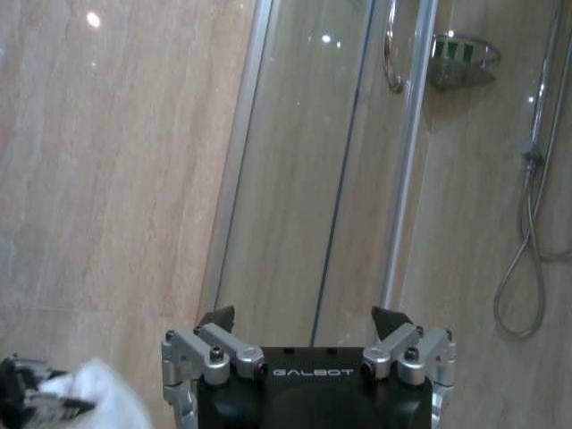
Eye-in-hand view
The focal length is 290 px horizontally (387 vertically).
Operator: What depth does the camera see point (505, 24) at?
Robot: That's 1069 millimeters.
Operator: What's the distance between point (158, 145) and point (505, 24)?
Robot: About 1239 millimeters.
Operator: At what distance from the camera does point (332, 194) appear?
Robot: I'd say 453 millimeters.
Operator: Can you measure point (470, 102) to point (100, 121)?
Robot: Around 1229 millimeters, point to point.
